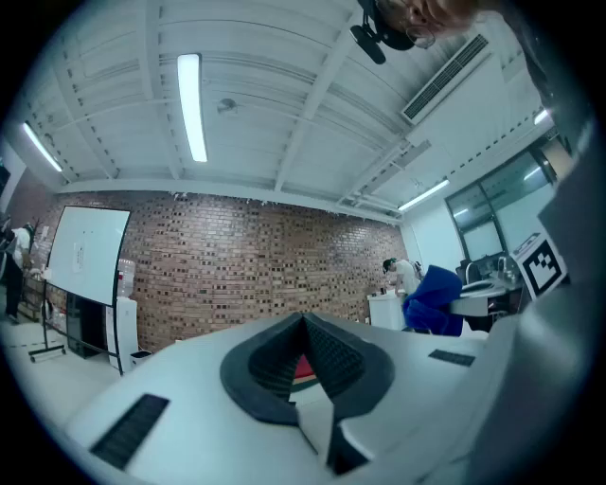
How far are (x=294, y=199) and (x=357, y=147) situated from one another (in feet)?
5.034

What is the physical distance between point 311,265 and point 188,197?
2.468 meters

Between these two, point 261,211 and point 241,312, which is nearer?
point 241,312

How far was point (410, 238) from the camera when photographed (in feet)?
12.785

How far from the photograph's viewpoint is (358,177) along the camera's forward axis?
9.059ft

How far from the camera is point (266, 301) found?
199.4 centimetres

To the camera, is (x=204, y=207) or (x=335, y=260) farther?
(x=335, y=260)

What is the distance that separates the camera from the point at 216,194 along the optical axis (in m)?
2.251

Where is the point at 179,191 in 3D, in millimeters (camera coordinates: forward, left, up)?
(1980, 2178, 842)

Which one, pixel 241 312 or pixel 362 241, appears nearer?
pixel 241 312

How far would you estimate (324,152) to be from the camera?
225.0 cm

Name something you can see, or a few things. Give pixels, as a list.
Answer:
- blue cloth [434, 302]

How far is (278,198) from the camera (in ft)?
8.959

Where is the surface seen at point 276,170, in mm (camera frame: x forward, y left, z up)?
(2550, 535, 1330)

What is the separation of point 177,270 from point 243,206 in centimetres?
146.3

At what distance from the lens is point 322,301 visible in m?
2.336

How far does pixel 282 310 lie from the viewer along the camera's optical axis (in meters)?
2.036

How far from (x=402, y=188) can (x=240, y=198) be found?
12.724 feet
